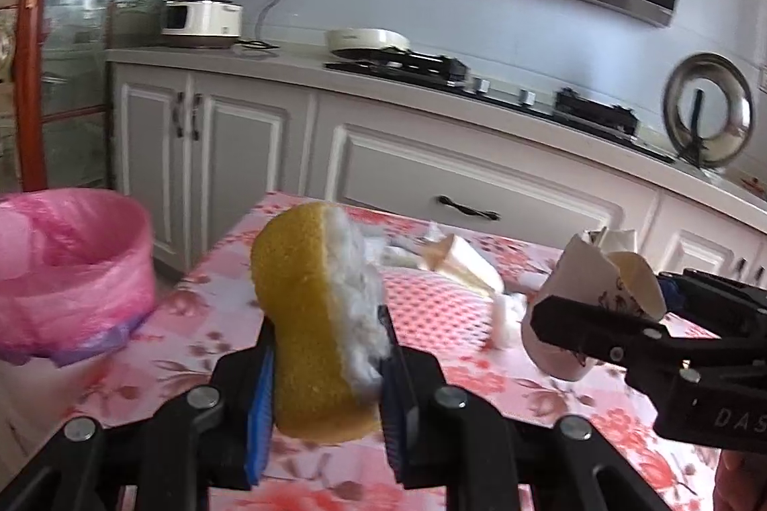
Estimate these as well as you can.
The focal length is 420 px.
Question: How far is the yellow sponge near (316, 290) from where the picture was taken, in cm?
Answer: About 11.1 centimetres.

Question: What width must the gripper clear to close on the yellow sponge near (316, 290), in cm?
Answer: Approximately 2.8 centimetres.

